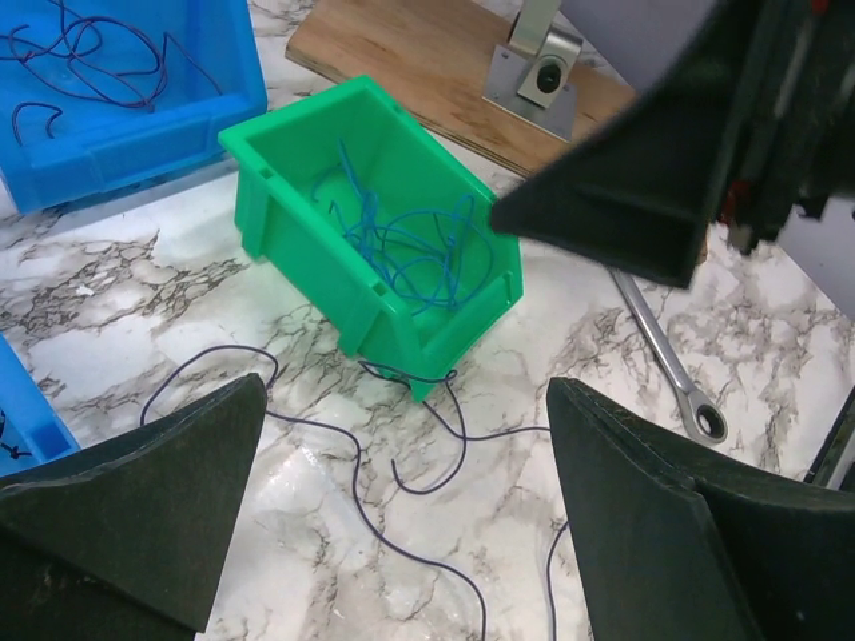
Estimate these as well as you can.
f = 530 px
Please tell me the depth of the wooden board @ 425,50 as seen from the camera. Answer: 50.3 cm
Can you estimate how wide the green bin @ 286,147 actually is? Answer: 13.2 cm
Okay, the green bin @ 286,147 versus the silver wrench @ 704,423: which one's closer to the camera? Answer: the green bin
